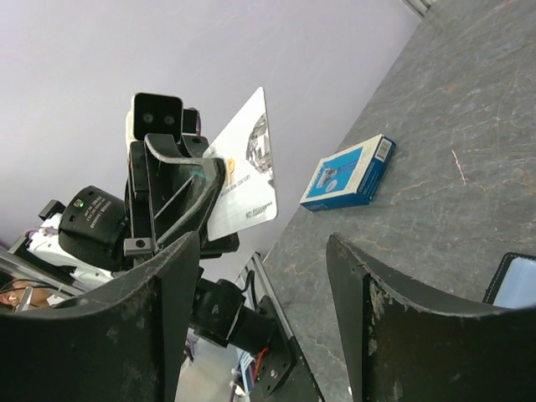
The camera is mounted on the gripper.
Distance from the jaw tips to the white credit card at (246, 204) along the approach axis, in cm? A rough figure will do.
1 cm

